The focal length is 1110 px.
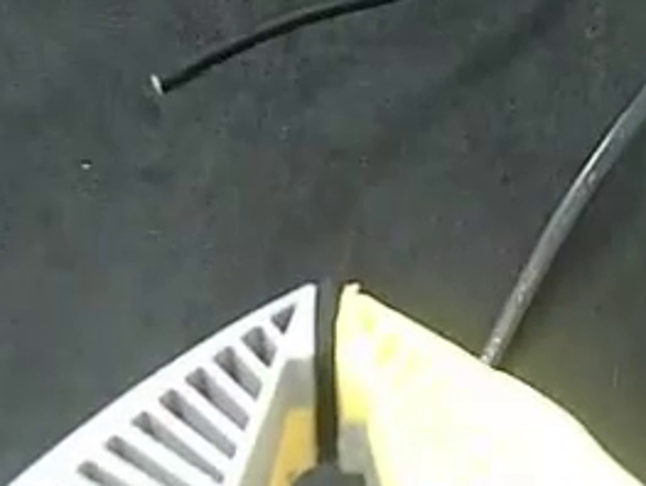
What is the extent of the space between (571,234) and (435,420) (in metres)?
0.13

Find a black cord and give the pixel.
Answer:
(637, 114)

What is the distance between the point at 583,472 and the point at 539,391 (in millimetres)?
130

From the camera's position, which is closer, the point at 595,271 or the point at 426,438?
the point at 426,438

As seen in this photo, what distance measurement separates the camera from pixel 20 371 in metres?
0.24

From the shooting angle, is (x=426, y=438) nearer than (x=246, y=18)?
Yes

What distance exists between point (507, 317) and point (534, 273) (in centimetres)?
1.1

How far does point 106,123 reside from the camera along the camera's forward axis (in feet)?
0.83

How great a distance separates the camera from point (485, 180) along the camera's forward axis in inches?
9.35

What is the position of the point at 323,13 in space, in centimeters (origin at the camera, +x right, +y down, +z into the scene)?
(0.0, -5.2, 25.1)

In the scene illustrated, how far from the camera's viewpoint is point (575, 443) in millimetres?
102

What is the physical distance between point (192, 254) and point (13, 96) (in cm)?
5.7

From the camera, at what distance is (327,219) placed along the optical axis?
0.24m

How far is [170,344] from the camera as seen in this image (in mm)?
238

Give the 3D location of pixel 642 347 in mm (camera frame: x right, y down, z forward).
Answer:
(64, 21, 225)

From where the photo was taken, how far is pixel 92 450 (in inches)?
3.98

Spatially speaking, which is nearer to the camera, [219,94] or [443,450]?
[443,450]

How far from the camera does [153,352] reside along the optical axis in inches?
9.39
